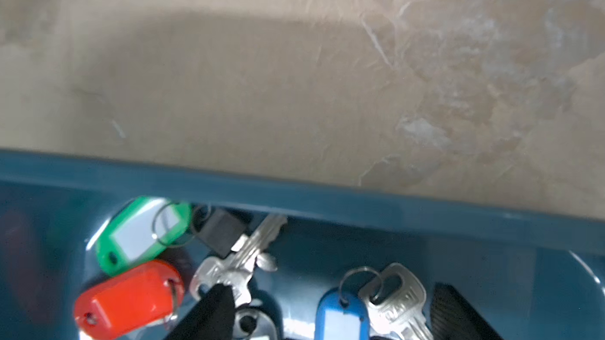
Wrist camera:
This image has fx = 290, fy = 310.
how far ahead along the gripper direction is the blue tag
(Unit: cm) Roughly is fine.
around 1 centimetre
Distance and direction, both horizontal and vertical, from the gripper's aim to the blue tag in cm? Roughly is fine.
0 centimetres to the right, 3 centimetres down
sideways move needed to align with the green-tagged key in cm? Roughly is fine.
8 centimetres to the left
